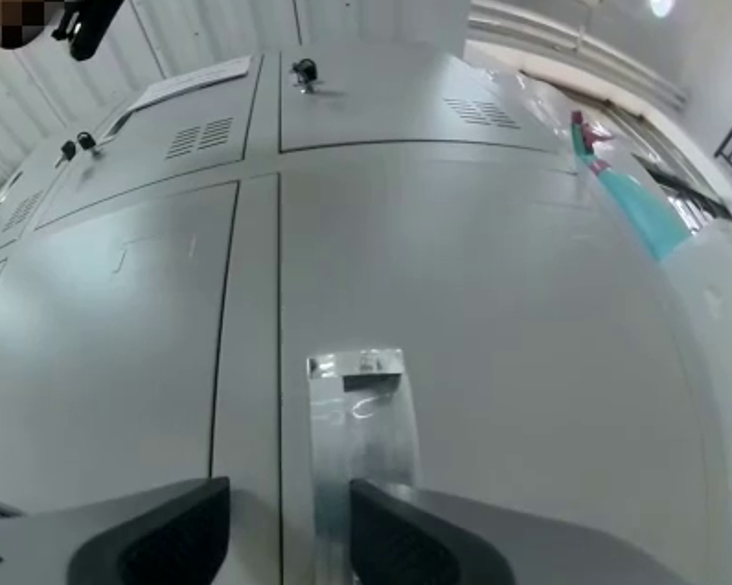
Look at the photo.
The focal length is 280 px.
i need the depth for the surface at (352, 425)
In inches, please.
4.1in

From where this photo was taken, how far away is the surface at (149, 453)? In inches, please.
3.4in

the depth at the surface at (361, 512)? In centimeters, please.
7.5cm

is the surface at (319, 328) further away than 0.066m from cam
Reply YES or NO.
YES

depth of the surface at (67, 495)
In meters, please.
0.062m

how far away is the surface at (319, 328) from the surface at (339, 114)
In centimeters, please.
22.7cm

